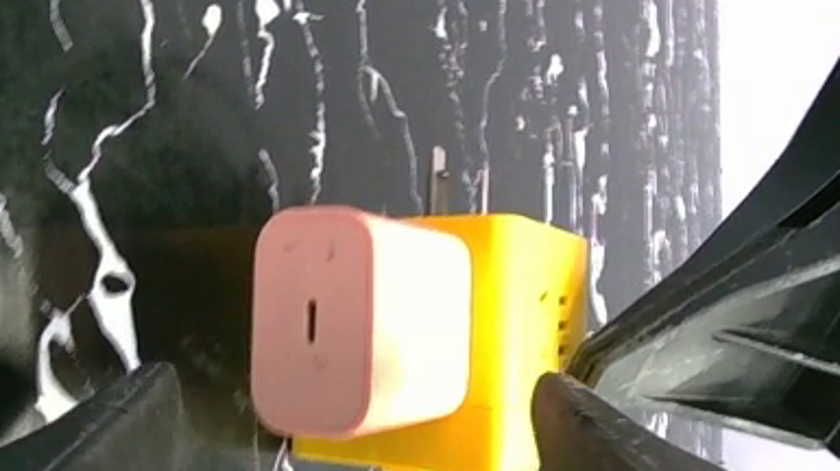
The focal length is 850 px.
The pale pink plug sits 1.9cm from the gripper's fingertips.
